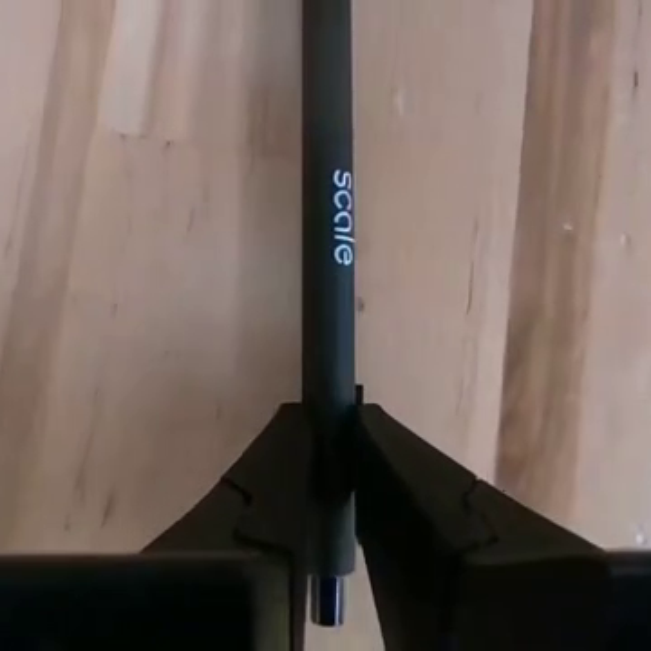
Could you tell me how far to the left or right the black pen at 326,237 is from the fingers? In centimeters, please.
left by 0.5 centimetres
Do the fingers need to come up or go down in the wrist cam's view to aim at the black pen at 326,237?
up
